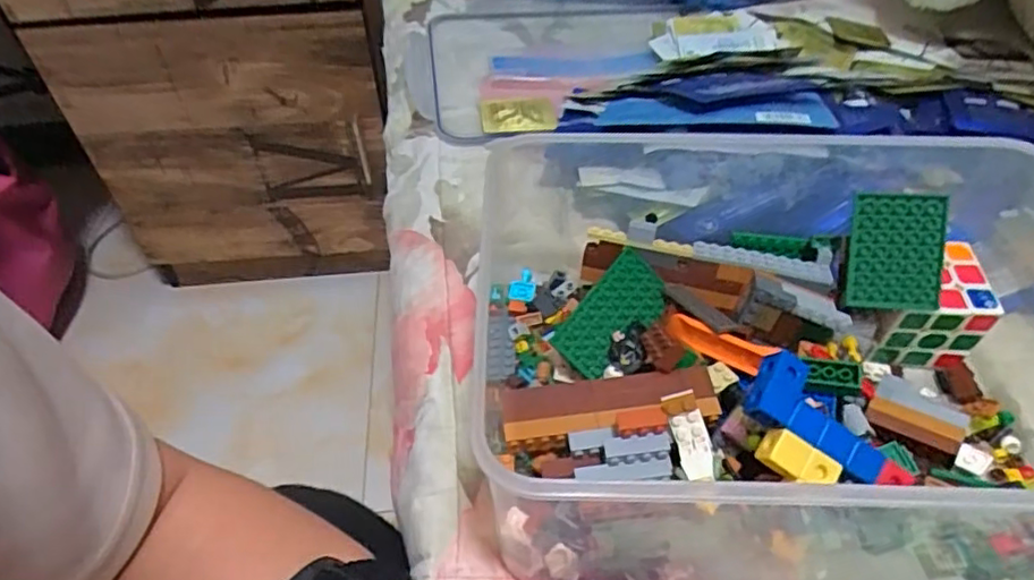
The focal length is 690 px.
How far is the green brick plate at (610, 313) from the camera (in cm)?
40.4
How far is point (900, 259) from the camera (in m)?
0.382
